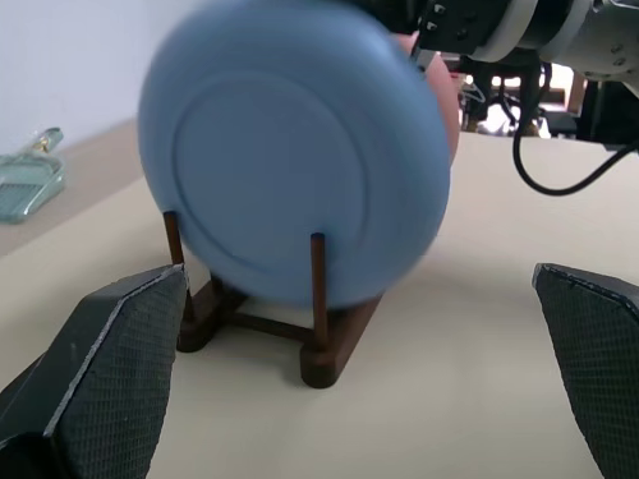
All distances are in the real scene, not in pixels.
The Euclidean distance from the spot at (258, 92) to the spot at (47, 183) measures 430 mm.
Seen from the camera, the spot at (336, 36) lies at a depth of 233 mm.
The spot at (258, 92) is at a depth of 247 mm.
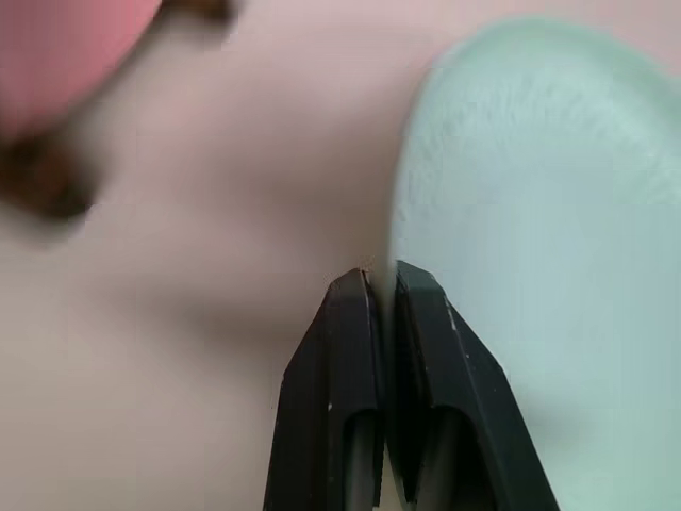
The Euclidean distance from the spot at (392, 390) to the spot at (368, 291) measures 19 mm.
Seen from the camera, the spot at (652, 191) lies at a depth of 168 mm.
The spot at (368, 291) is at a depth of 80 mm.
